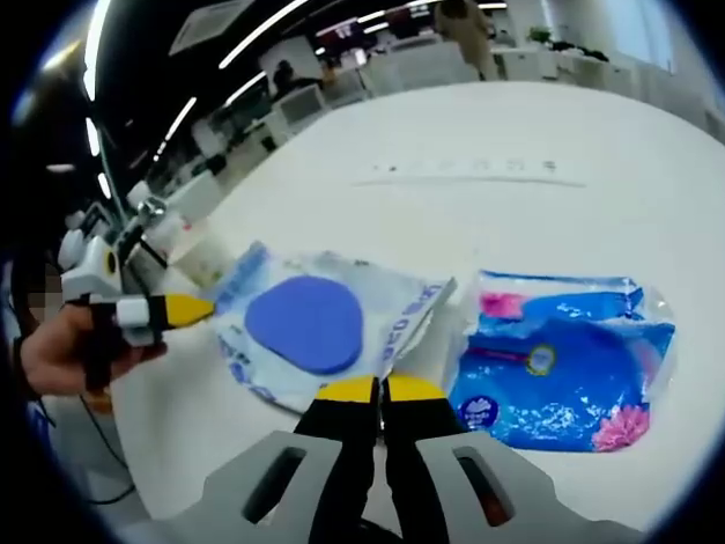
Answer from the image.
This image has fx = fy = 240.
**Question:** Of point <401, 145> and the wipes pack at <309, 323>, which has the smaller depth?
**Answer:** The wipes pack at <309, 323>

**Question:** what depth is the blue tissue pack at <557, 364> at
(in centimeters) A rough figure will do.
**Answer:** 9 centimeters

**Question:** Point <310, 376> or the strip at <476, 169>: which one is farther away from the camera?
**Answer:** The strip at <476, 169>

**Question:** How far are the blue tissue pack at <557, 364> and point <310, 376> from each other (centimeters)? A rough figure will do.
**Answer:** 15 centimeters

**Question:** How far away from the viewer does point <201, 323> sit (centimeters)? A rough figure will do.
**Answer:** 25 centimeters

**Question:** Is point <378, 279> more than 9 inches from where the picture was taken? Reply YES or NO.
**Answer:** NO

